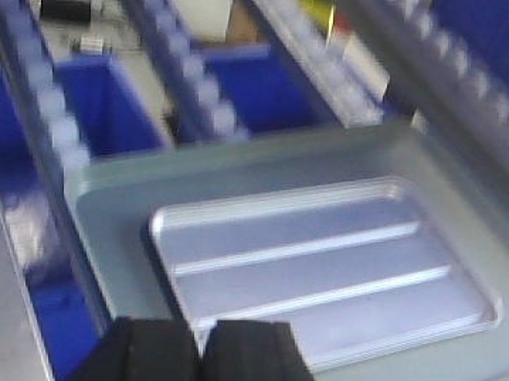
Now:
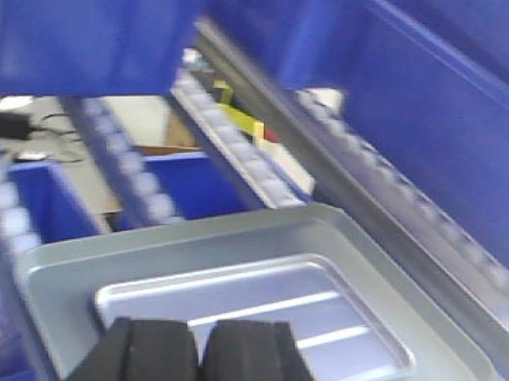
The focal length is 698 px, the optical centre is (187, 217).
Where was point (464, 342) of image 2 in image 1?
out of view
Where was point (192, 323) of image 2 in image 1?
[252, 258]
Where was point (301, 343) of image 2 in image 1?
[372, 285]
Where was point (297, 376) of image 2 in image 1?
on the gripper
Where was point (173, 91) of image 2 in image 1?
out of view
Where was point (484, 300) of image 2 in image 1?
out of view
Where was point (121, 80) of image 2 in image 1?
out of view
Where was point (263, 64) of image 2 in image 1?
out of view
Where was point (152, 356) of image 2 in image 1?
on the gripper
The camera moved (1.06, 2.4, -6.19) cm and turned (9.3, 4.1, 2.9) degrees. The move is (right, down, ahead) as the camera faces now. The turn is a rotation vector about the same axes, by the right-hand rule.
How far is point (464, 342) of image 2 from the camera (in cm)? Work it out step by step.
In image 1: out of view, so can't triangulate
Depth ≈ 60.9 cm
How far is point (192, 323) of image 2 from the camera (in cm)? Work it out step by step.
In image 1: (252, 258)
Lens distortion: small
Without the rotation = (252, 258) rotated by (-9.3, -4.1, -2.9) degrees = (208, 371)
Shift in y = 371 - 323 = 48 px
Pixels from centre = 371 - 217 = 154 px
Depth = (focal length × move down - pixels from centre × move ahead) / shift = (698 × 2.4 - 154 × (-6.19)) / 48 = (1675.2 - (-953.26)) / 48 = 2628.46 / 48 = 54.8 cm
